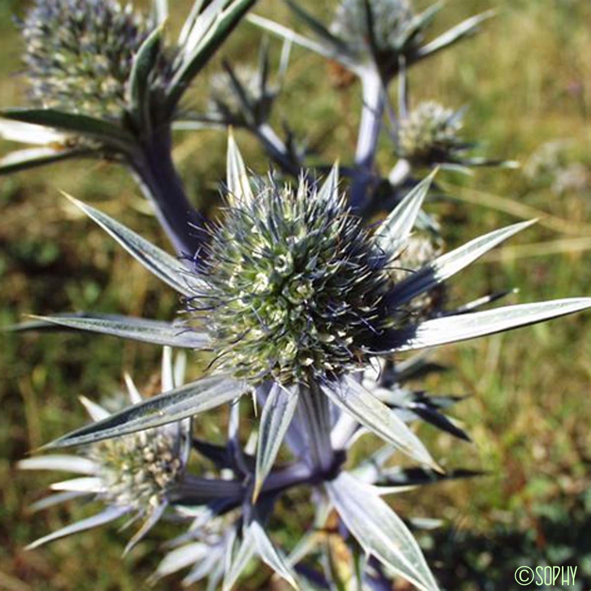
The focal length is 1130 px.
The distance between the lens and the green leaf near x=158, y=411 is 11.3 cm.
